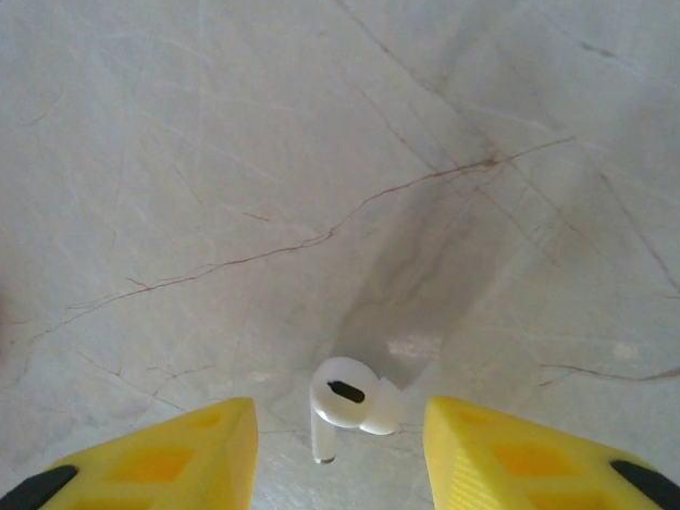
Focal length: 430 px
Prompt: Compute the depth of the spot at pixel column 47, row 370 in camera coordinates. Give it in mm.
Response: Somewhere near 152 mm.

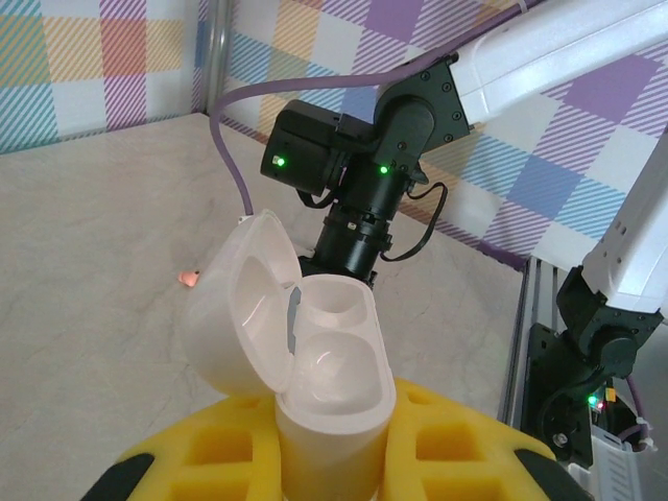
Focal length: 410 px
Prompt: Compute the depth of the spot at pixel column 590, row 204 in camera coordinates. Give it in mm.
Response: Somewhere near 673 mm.

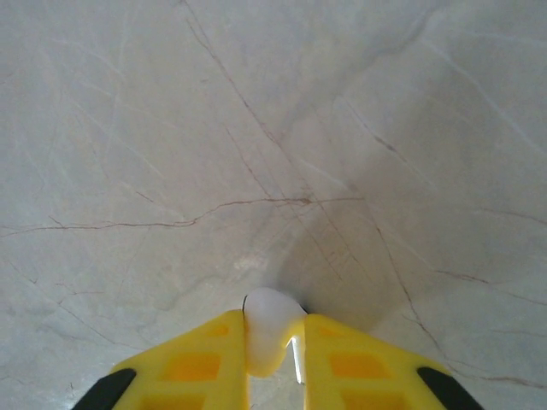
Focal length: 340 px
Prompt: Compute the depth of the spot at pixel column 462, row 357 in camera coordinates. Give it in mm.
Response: Somewhere near 84 mm.

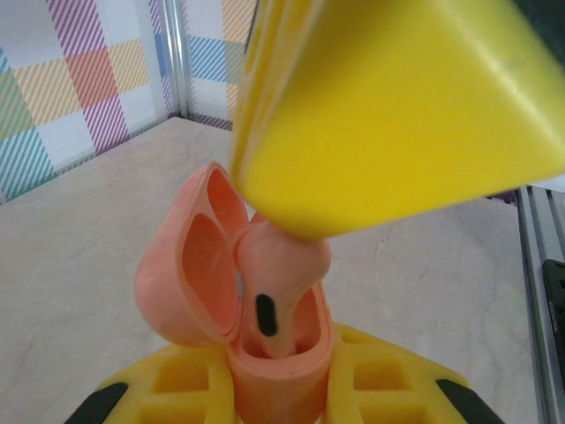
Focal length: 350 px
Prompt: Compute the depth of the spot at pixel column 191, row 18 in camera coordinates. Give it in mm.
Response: Somewhere near 731 mm.

